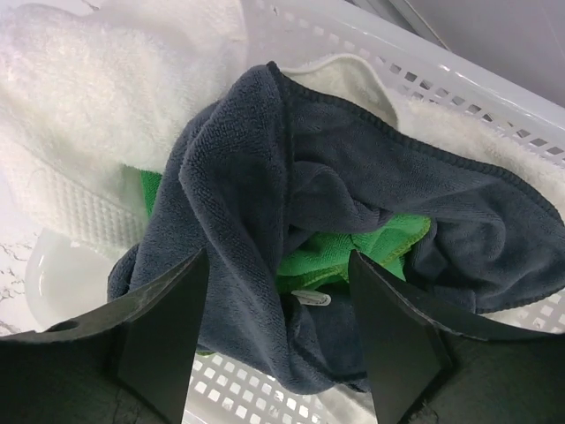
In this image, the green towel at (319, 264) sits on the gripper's right.
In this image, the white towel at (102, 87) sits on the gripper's left.
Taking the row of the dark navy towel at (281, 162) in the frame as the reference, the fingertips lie below it.
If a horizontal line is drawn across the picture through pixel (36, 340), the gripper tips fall above it.
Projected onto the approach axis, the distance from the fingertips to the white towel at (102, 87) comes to 78 millimeters.
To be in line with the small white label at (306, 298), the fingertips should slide 18 millimeters to the right.
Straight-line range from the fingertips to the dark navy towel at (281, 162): 45 millimeters.
